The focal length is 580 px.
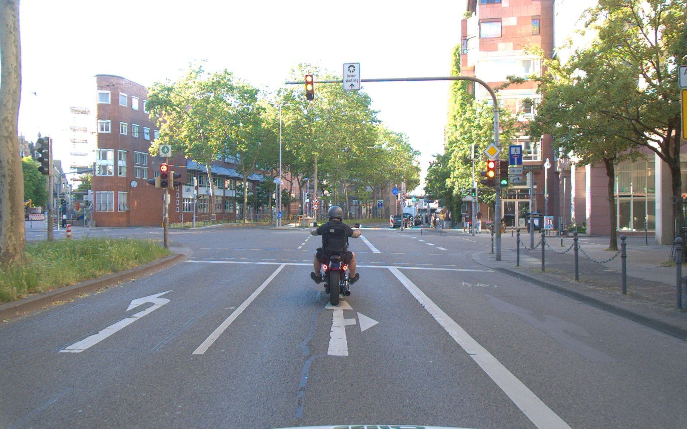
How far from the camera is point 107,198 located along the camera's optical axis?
2759 inches

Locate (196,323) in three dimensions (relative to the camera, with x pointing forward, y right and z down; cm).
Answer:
(797, -210, 148)

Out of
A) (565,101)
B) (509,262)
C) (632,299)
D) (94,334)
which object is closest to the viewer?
(94,334)

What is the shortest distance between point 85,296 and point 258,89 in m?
52.6

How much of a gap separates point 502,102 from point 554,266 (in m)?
36.9

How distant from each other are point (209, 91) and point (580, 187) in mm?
37027

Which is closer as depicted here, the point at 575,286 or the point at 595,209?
the point at 575,286

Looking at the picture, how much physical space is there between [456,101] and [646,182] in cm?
2398

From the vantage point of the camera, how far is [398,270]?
15099mm

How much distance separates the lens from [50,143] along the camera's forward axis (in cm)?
1727

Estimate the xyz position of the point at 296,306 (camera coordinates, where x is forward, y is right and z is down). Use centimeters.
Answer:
(920, -83, 146)

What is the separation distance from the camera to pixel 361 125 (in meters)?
67.6

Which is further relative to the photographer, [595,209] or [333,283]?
[595,209]

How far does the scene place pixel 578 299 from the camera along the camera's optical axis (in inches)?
412

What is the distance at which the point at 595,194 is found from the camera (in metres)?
38.9

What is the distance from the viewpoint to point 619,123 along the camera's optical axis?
52.5 feet

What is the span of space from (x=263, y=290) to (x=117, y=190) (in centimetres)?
6527

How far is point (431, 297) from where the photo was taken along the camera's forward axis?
10.3 m

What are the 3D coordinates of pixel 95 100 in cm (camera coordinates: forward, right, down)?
(7017, -3077, -1284)

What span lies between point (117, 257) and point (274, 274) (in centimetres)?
365

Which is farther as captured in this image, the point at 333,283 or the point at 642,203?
the point at 642,203

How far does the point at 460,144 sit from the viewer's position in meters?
49.4

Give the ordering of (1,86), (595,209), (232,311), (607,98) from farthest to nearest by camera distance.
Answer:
(595,209), (607,98), (1,86), (232,311)
